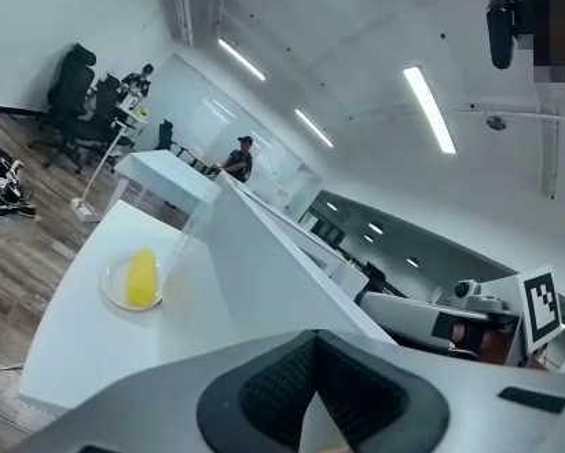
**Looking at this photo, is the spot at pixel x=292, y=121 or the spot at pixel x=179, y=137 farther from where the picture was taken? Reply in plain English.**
My answer is the spot at pixel x=292, y=121.

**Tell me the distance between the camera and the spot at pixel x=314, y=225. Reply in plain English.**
Estimated at 4.09 m.

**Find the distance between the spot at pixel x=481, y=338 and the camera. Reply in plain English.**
Close to 0.12 m.

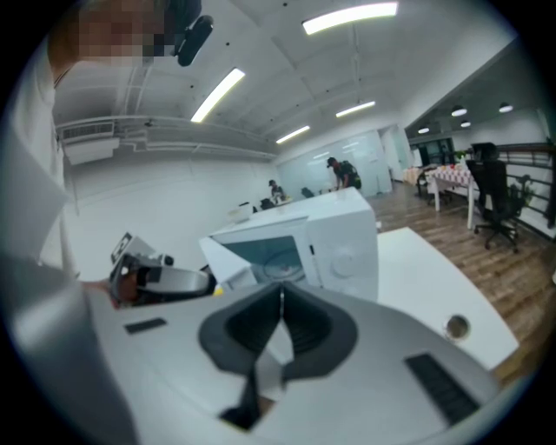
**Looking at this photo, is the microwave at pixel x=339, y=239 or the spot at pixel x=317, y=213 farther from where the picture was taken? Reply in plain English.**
My answer is the spot at pixel x=317, y=213.

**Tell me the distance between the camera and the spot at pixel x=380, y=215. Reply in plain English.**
Estimated at 2.65 m.

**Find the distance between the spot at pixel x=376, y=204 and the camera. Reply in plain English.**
Close to 3.42 m.

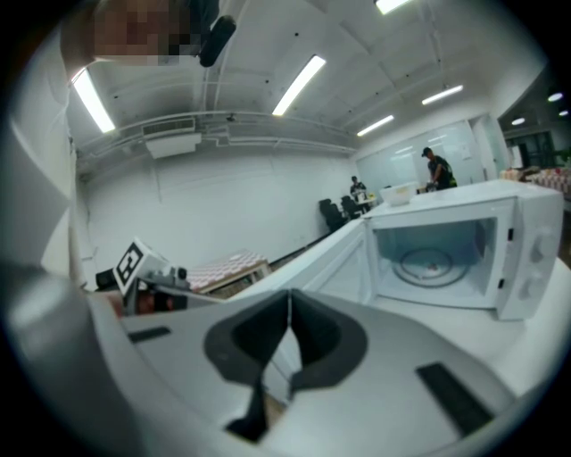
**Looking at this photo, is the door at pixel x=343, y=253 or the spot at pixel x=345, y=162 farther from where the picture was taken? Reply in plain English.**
My answer is the spot at pixel x=345, y=162.

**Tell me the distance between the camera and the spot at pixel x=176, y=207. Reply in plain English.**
Estimated at 2.18 m.

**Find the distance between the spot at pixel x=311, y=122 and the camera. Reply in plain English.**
Close to 2.78 m.

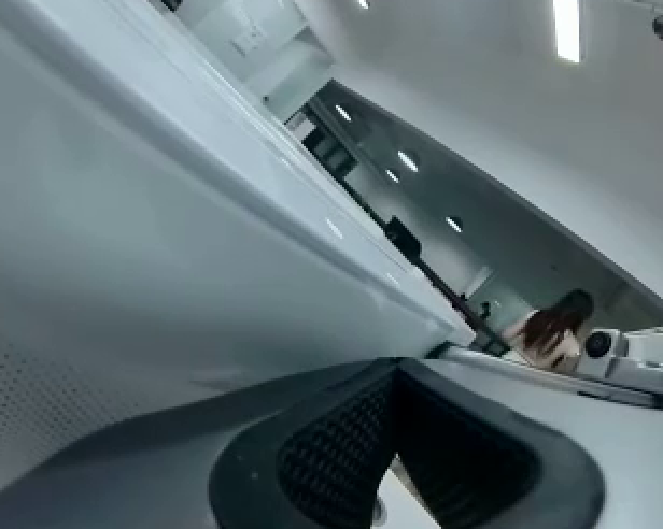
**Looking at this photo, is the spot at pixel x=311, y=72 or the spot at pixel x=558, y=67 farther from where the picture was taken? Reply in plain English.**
My answer is the spot at pixel x=311, y=72.

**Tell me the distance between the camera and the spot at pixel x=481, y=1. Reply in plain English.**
Estimated at 2.62 m.

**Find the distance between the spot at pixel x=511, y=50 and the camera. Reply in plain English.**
Close to 2.87 m.

